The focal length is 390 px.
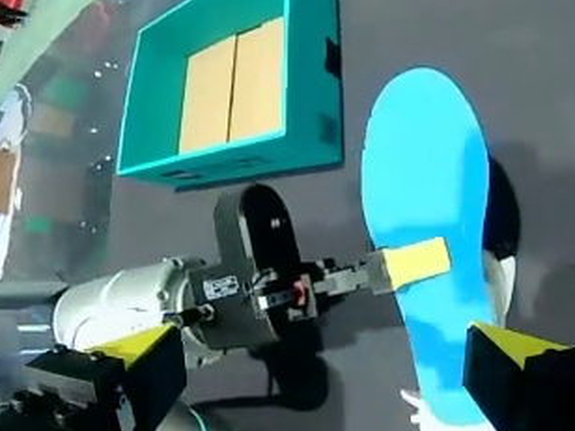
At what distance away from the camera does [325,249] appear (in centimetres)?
55.5

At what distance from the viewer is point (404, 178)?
0.25 metres

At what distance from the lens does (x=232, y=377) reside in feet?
2.09

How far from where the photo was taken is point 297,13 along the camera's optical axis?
18.68 inches

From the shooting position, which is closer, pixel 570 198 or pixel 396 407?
pixel 570 198

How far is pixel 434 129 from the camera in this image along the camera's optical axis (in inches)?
9.81

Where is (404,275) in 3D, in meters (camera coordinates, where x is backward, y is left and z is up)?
(-0.226, -0.069, -0.036)

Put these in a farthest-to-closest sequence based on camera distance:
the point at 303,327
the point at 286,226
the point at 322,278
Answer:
the point at 303,327 > the point at 286,226 > the point at 322,278

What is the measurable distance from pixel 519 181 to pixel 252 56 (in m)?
0.49

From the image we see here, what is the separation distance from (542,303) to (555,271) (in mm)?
40

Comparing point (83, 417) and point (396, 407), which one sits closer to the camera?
point (83, 417)

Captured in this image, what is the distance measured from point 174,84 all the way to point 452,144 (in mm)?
654

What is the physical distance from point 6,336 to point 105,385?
5.30 meters

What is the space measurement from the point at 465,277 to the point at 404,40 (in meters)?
0.41

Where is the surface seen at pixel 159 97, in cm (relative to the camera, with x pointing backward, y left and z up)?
(-72.3, 25.4, 22.5)

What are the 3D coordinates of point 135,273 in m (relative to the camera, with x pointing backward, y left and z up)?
(-0.321, 0.131, -0.051)

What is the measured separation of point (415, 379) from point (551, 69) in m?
0.43

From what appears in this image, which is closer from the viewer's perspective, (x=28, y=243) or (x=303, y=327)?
(x=303, y=327)

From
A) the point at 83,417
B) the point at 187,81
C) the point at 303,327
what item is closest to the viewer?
the point at 83,417

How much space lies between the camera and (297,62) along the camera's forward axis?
18.31 inches

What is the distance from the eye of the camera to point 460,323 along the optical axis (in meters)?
0.23

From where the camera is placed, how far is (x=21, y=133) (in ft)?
13.22

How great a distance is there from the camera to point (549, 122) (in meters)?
0.39
